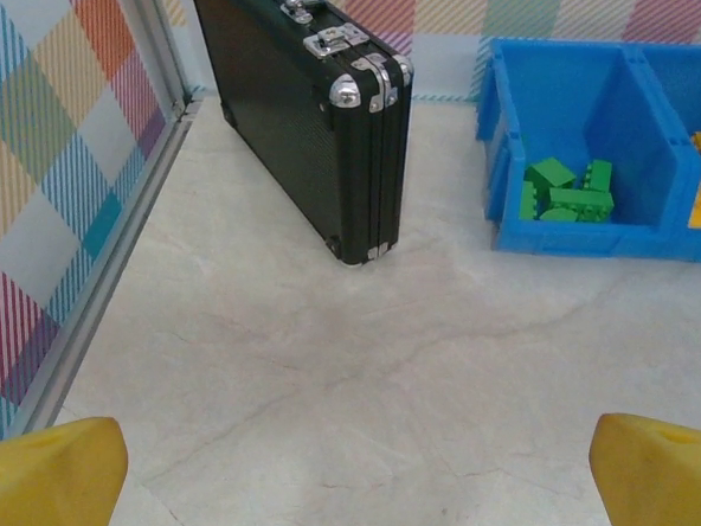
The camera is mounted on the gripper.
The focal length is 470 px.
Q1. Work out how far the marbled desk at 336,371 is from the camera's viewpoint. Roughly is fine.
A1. about 41 centimetres

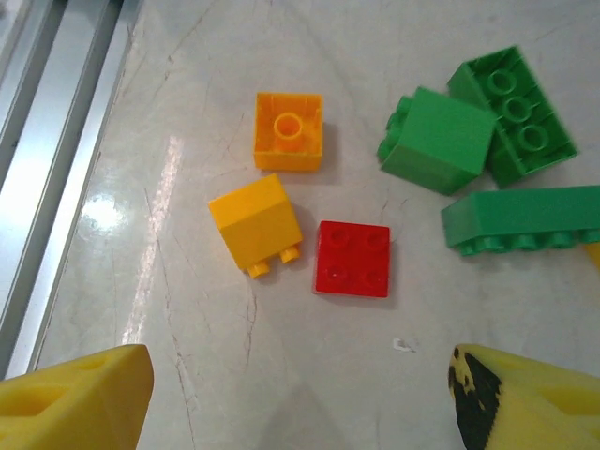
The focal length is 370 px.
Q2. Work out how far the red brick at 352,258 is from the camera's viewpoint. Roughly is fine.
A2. about 16 centimetres

